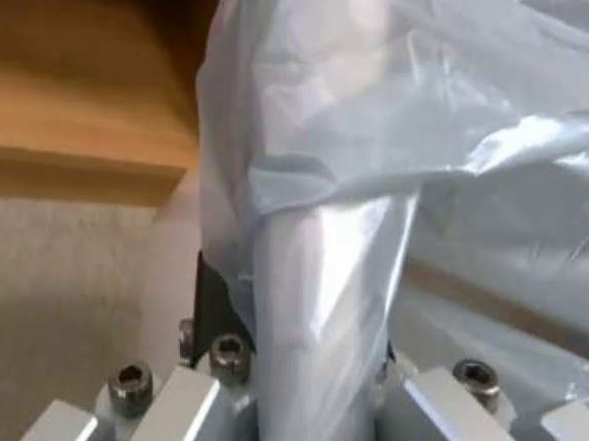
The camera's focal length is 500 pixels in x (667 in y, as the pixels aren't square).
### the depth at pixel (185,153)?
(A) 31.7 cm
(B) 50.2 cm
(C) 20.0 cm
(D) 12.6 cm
(B)

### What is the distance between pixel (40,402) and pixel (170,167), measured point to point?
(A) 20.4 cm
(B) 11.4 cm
(A)

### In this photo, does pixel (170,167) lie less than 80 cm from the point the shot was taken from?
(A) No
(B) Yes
(B)

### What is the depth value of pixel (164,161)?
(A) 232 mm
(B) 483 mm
(B)

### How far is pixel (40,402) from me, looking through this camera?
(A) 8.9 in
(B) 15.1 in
(B)

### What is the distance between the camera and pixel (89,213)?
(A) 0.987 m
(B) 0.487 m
(B)

